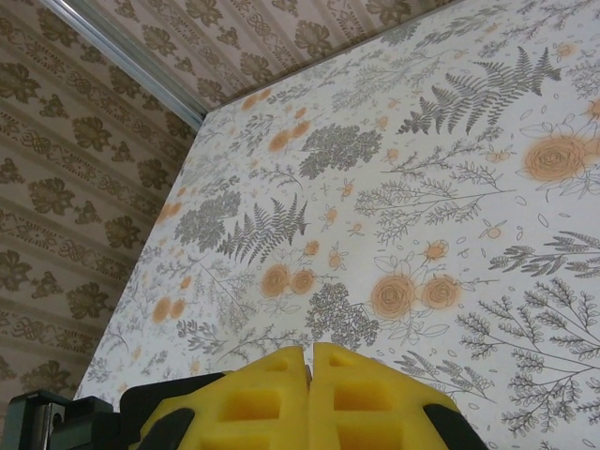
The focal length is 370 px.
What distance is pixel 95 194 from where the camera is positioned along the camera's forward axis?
0.687m

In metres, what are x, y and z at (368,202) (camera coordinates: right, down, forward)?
(0.070, -0.023, 0.390)

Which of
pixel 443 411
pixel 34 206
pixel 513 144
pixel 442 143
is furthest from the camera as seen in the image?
pixel 34 206

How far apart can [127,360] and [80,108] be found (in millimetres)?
472

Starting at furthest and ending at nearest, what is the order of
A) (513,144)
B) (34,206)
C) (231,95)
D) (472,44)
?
1. (231,95)
2. (34,206)
3. (472,44)
4. (513,144)

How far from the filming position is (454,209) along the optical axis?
32.6 cm

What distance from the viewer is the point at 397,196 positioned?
37.1 centimetres

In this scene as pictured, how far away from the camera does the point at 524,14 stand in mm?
387

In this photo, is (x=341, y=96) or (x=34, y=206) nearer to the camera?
(x=341, y=96)

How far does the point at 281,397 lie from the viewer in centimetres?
6.7

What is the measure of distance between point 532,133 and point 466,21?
20.7cm

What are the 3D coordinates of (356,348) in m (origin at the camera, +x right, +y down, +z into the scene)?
(0.047, 0.107, 0.317)

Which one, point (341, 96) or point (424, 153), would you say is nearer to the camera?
point (424, 153)

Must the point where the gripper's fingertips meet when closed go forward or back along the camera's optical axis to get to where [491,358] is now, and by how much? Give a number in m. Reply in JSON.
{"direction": "forward", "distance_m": 0.159}

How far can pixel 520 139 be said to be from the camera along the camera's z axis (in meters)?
0.319

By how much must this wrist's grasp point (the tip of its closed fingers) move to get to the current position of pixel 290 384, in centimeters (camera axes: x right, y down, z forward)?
(-0.4, -0.5, -2.3)

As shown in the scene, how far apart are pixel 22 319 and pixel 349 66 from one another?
2.152ft

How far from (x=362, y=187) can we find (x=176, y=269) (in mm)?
320

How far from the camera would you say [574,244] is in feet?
0.837

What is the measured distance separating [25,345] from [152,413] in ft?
2.040

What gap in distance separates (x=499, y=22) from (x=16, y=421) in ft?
1.690

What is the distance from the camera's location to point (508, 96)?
0.349m

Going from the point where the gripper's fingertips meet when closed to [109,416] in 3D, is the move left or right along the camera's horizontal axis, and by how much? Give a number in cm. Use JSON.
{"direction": "left", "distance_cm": 6.7}

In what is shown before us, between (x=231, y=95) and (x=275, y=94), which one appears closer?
(x=275, y=94)

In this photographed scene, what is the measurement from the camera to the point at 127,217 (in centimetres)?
73.0

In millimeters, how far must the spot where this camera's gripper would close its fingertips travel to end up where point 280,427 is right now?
36

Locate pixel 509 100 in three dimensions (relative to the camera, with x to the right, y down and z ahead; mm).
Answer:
(197, -118, 345)
